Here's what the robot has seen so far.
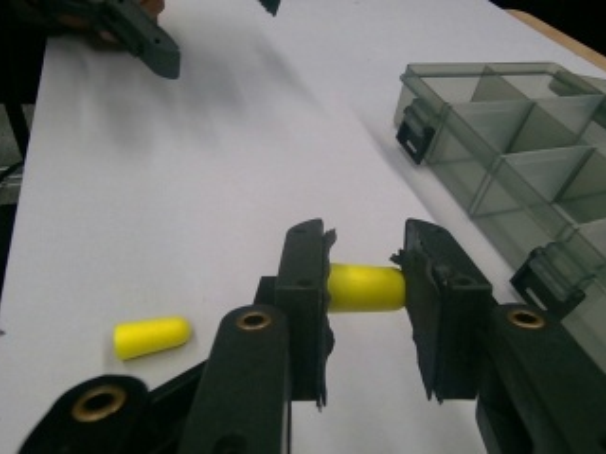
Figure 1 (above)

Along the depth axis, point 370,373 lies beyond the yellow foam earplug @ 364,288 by 6 cm.
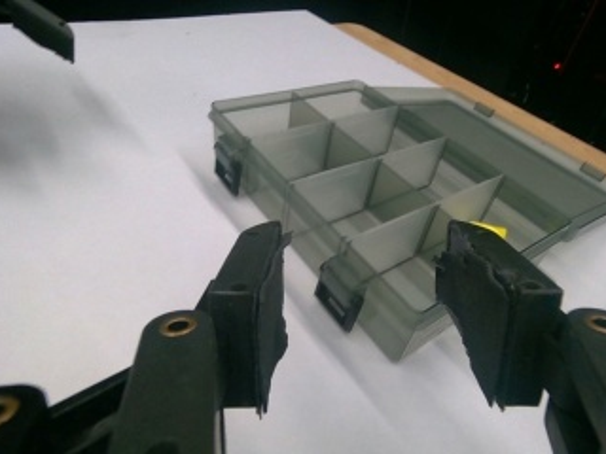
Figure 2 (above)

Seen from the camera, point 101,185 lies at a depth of 27 cm.
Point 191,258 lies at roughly 23 cm from the camera.
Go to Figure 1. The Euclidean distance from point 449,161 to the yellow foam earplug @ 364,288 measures 16 cm.
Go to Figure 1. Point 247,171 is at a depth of 23 cm.
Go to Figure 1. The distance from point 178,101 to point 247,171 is 8 cm.
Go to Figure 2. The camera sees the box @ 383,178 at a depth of 25 cm.
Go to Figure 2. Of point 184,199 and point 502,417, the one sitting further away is point 184,199.
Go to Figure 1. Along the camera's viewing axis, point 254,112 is 28 cm out.
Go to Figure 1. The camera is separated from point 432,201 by 23 cm.
